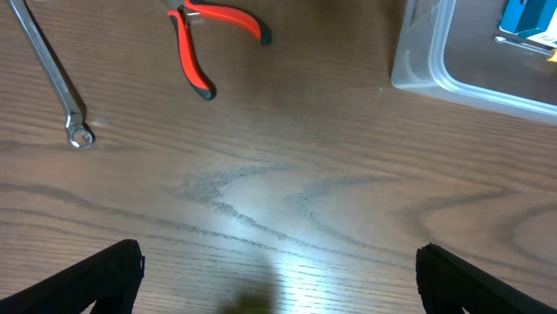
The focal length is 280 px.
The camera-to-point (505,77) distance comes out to 26.0 cm.
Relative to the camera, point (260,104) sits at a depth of 26.1 cm.
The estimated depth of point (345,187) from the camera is 27.3 cm.
